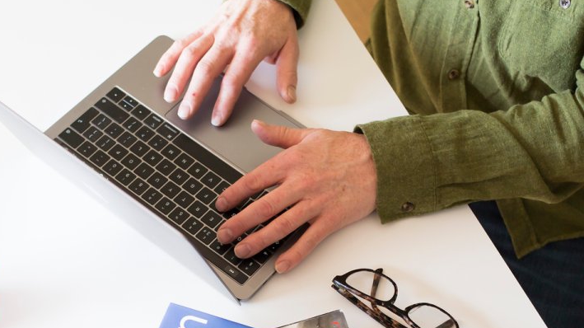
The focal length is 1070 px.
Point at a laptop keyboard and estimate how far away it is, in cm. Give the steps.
Position in the image: (161, 173)
Opposite edges: (91, 109), (262, 264)
Span in the image = √((262 - 91)² + (264 - 109)²) = 231 px
Physical span ≈ 21.7 cm
Depth = focal length · physical span / span in the image = 1070 · 21.7 / 231 = 100.5 cm
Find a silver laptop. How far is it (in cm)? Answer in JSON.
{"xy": [156, 162], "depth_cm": 100.7}
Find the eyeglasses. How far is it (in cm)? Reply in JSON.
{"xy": [396, 317], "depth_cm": 94.8}
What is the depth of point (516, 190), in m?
1.03
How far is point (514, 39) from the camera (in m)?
1.11
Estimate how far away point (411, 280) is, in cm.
97.0
